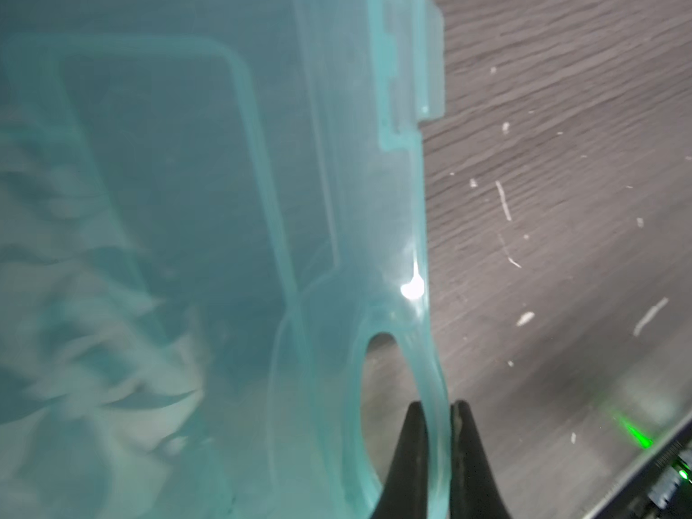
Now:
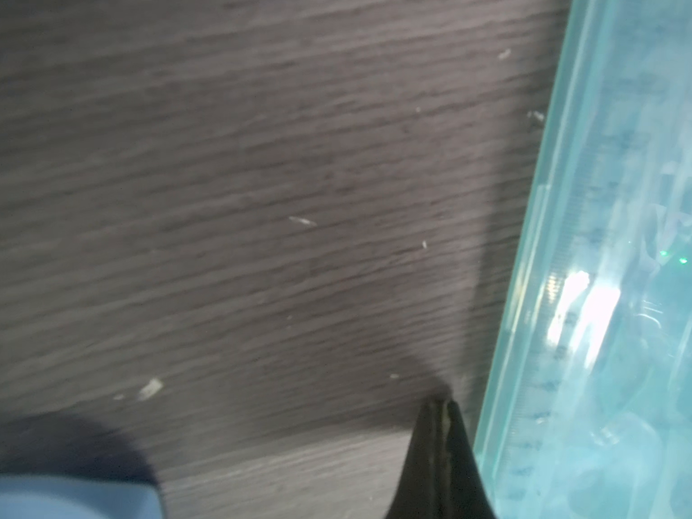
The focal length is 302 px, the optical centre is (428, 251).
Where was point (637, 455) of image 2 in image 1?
out of view
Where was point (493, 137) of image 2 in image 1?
moved
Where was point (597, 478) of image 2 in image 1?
out of view
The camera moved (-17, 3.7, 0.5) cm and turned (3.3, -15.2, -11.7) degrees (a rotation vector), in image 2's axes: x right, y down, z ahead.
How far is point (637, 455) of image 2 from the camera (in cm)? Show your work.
In image 1: out of view, so can't triangulate
Depth ≈ 10.5 cm
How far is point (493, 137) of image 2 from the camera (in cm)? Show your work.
In image 1: it moved, so can't triangulate
Depth ≈ 6.8 cm
